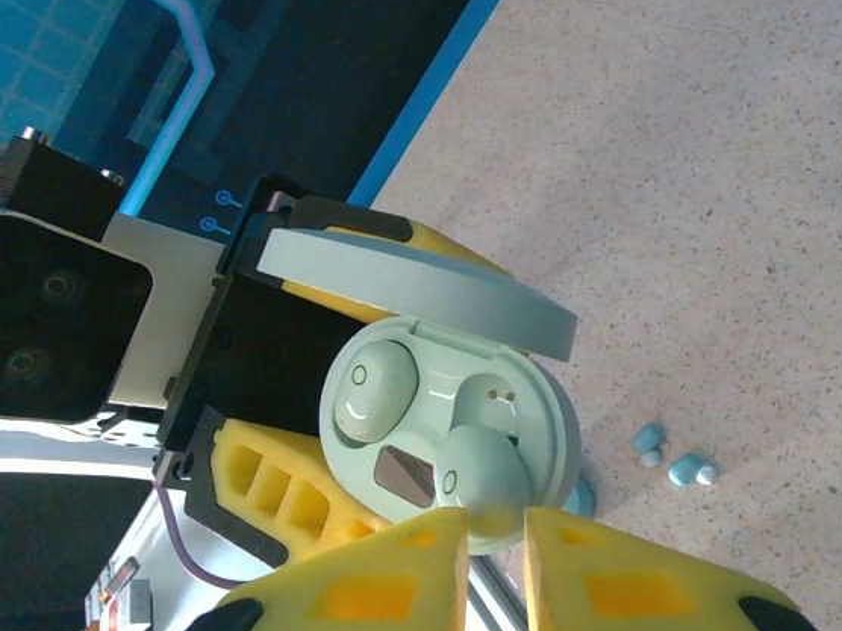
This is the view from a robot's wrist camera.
<question>How far are the tips of the gripper jaws from the lid at (456, 294)? Use inches.</question>
<answer>I'd put it at 1.5 inches.</answer>
